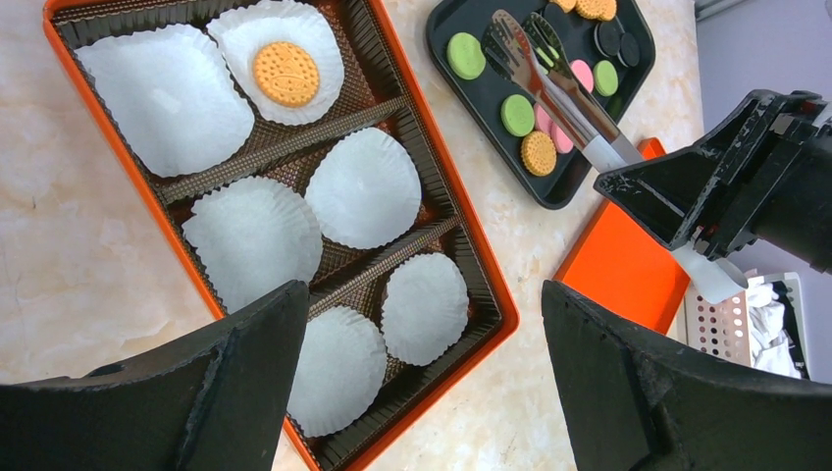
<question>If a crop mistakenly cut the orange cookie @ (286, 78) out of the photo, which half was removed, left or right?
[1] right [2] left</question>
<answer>[2] left</answer>
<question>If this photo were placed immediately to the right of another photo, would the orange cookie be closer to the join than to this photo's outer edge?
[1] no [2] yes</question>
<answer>[2] yes</answer>
